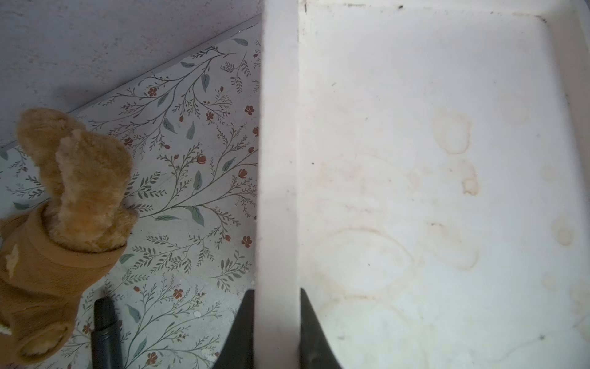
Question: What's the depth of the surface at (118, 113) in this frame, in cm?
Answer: The surface at (118, 113) lies at roughly 35.1 cm from the camera.

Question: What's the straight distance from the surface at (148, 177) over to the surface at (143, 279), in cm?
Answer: As the crow flies, the surface at (148, 177) to the surface at (143, 279) is 14.8 cm.

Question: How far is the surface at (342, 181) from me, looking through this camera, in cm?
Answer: Measured from the camera, the surface at (342, 181) is 11.2 cm away.

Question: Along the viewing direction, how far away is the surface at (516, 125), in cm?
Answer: In this image, the depth of the surface at (516, 125) is roughly 11.9 cm.

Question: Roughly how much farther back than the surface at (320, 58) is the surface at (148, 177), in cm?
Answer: The extra depth of the surface at (148, 177) over the surface at (320, 58) is 21.6 cm.

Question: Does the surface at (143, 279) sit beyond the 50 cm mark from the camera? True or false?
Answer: False.

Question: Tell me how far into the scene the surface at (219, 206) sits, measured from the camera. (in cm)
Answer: The distance between the lens and the surface at (219, 206) is 33.2 cm.

